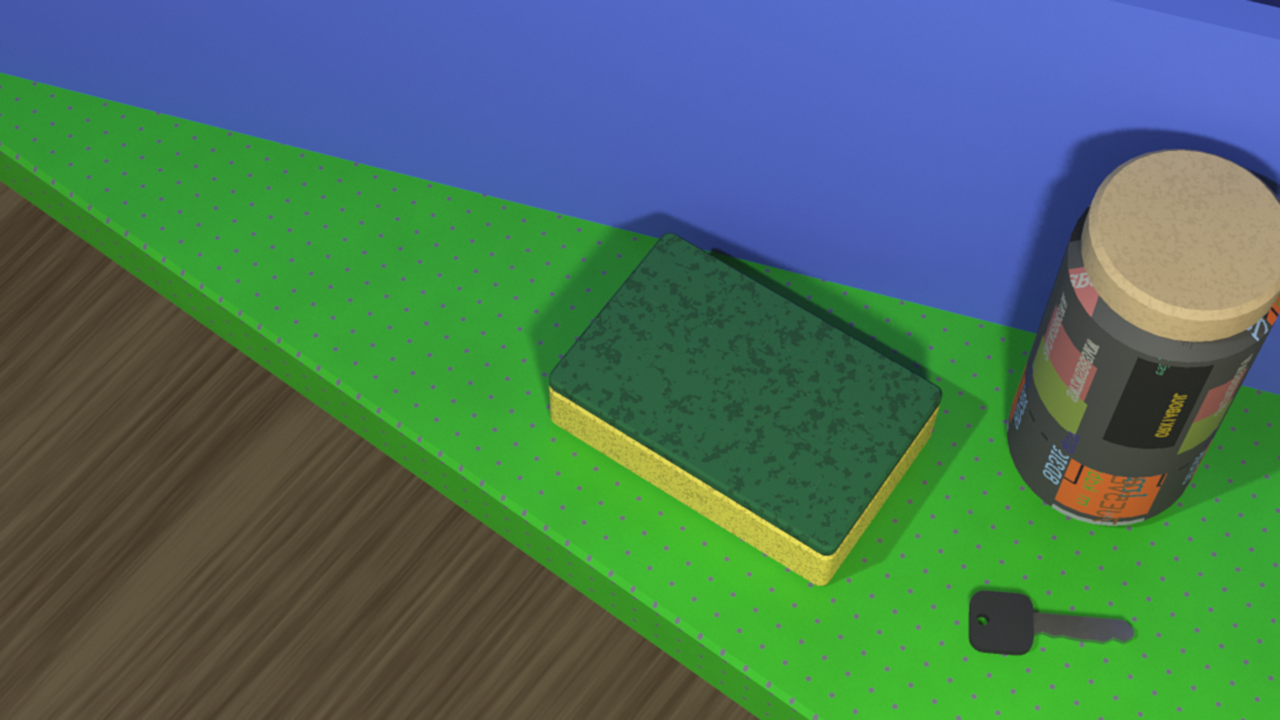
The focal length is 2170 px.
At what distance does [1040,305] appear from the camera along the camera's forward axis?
713 mm

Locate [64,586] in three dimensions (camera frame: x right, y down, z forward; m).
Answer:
(-0.409, 0.161, 1.542)

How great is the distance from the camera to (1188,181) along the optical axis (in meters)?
0.602

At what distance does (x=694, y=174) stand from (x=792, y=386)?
7.9cm

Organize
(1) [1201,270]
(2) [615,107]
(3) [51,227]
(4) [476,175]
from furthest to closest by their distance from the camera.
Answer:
(3) [51,227]
(4) [476,175]
(2) [615,107]
(1) [1201,270]

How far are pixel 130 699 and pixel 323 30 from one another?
90.9 centimetres

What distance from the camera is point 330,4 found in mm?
683

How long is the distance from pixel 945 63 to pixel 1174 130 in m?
0.068

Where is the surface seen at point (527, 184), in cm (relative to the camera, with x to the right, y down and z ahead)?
(-3.8, -6.0, 73.9)

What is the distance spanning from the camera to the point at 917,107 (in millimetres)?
644

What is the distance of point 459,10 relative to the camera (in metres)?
0.667

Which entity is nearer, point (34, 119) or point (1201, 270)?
point (1201, 270)

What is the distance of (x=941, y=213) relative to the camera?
686 millimetres

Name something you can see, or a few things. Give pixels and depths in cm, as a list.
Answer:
- sponge [744, 406]: 67.9 cm
- key [1025, 624]: 67.2 cm

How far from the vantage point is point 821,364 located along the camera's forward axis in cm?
68.7

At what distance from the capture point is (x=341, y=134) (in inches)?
29.34

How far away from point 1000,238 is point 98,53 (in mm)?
313

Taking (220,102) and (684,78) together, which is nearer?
(684,78)
